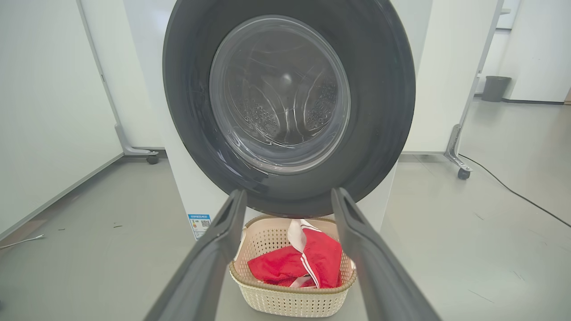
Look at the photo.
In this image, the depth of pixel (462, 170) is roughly 34.6 inches.
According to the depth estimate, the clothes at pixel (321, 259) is 17.4 inches from the camera.
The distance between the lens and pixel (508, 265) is 21.0 inches.
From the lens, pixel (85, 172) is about 33.6 inches away.
